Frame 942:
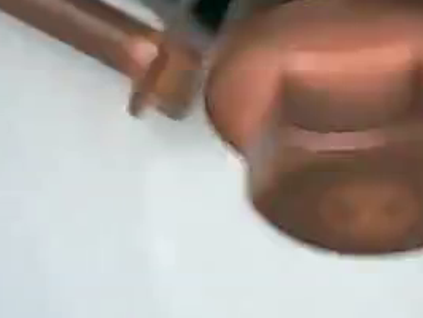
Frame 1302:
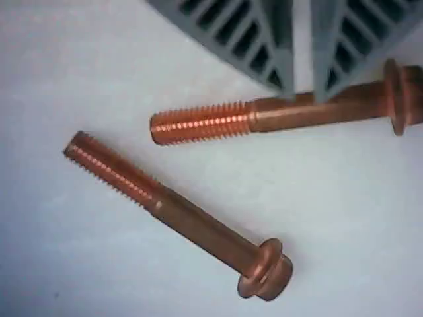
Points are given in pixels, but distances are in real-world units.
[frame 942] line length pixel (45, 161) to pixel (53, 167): 5 mm
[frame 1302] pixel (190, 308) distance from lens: 156 mm
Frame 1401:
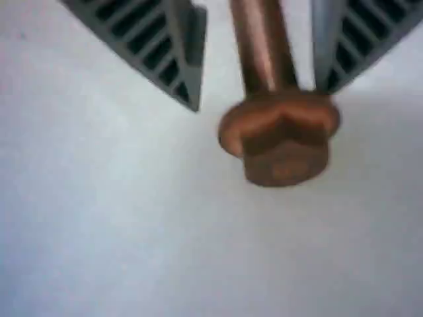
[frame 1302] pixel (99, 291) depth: 166 mm
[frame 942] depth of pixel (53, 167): 308 mm
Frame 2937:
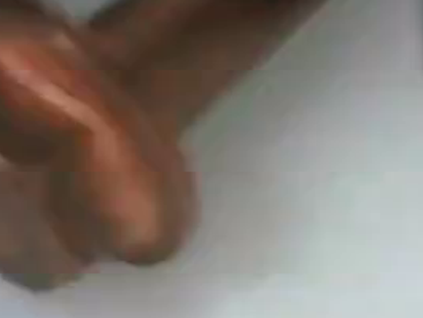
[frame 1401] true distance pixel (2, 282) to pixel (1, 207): 43 mm
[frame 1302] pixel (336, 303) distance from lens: 146 mm
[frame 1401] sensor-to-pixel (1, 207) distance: 142 mm
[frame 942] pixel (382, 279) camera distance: 278 mm
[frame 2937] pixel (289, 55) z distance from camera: 124 mm
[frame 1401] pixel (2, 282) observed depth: 153 mm
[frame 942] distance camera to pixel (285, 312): 282 mm
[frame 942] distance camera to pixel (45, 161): 309 mm
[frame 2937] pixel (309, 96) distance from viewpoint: 126 mm
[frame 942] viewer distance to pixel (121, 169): 303 mm
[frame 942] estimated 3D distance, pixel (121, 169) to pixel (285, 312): 90 mm
